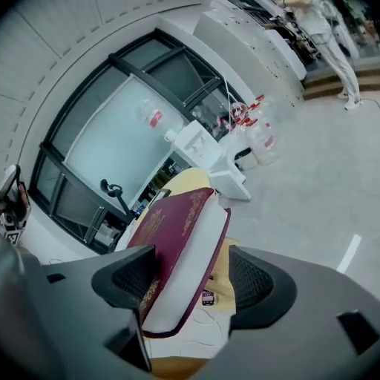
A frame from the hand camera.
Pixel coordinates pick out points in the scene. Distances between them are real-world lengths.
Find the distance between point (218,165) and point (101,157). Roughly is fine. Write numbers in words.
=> Five feet.
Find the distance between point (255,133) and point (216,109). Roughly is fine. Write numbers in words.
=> Four feet.
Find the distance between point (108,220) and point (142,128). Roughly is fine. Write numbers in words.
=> Five feet.
